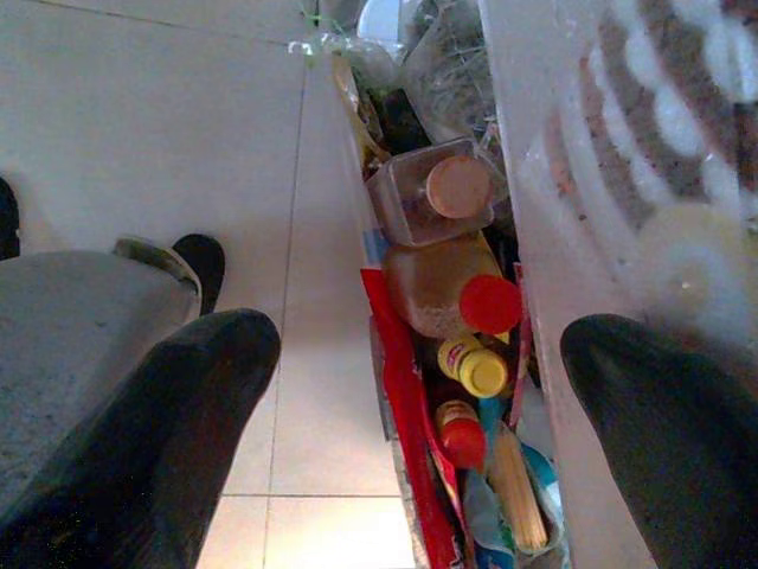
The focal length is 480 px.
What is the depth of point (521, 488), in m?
0.31
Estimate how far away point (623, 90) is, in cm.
9.8
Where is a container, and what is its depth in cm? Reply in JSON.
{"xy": [411, 222], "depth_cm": 29.7}
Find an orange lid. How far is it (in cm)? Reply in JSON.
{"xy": [458, 184], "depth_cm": 25.6}
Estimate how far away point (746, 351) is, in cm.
8.1
